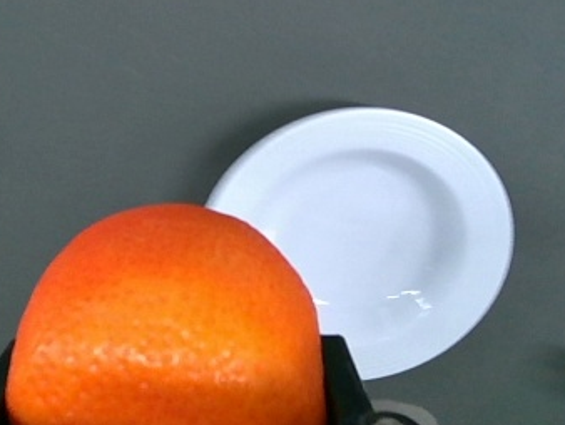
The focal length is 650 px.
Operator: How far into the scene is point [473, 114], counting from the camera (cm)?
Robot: About 46.3 centimeters.
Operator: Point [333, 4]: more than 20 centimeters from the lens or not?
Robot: Yes.
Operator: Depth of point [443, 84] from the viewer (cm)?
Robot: About 45.1 centimeters.
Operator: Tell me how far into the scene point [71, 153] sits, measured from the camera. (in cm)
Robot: About 44.3 centimeters.
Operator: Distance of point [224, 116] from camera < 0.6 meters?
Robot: Yes.
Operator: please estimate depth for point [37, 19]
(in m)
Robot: About 0.400 meters.
